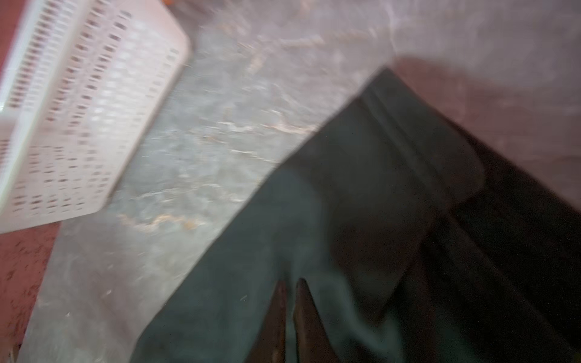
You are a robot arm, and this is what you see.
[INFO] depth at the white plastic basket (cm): 19.4
